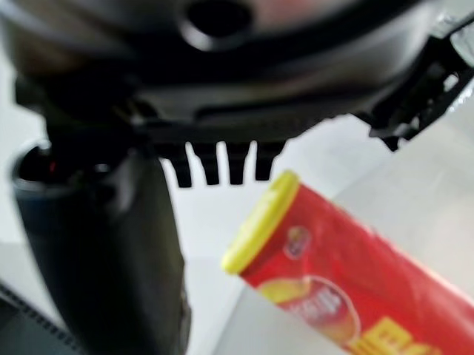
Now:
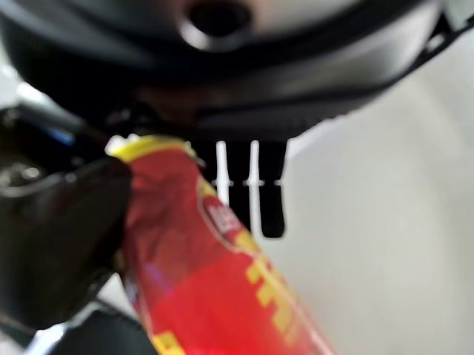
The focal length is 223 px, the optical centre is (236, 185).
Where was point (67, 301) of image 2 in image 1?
on the gripper
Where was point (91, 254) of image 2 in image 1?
on the gripper
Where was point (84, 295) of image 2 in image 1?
on the gripper
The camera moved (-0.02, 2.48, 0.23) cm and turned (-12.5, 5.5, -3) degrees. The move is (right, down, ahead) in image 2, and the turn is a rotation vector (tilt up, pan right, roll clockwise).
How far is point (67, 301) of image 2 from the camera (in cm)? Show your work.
Same point in image 1: it moves with the camera, so can't triangulate
Depth by eye ~ 6.8 cm
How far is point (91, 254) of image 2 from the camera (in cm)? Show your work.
Same point in image 1: it moves with the camera, so can't triangulate
Depth by eye ~ 6.8 cm
